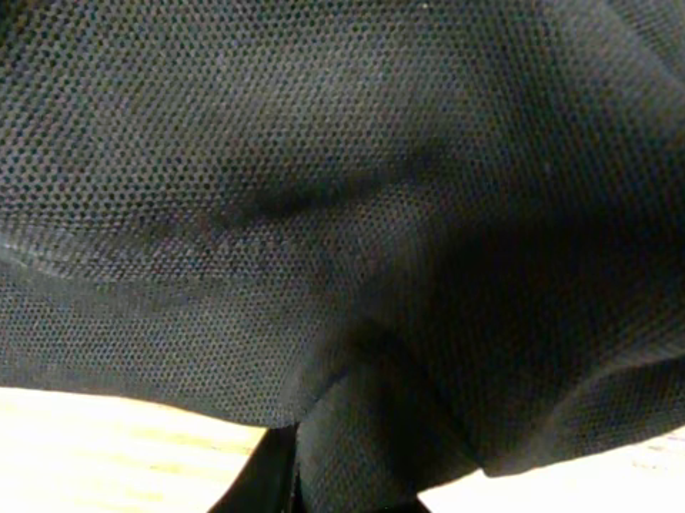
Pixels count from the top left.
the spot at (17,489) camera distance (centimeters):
10.4
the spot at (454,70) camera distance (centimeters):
6.5
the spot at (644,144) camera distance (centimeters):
6.6
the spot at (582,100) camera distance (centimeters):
6.4
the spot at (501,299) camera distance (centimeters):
7.8
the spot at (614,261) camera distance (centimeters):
7.3
